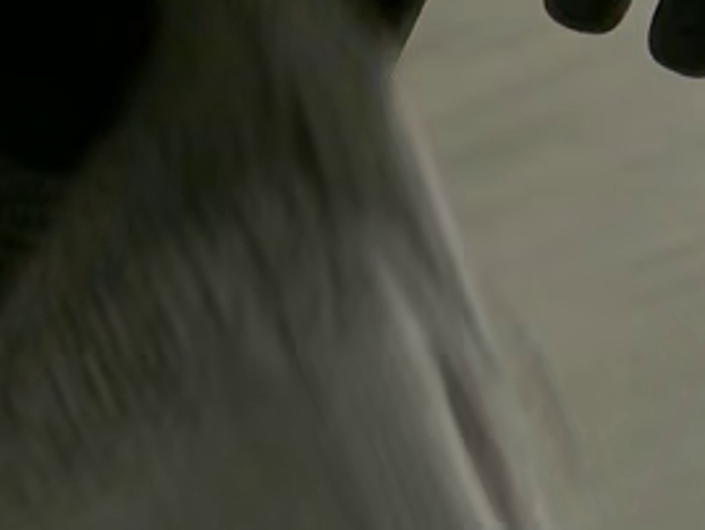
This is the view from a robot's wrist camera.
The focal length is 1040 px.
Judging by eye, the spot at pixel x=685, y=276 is 53.9 cm from the camera.
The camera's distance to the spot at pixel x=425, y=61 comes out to 57.1 cm.
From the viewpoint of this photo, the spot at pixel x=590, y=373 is 53.2 cm away.
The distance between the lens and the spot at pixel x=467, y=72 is 56.8 cm.
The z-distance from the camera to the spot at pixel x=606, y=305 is 53.9 cm.
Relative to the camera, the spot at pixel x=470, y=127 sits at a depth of 56.2 cm.
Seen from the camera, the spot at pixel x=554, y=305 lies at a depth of 54.0 cm.
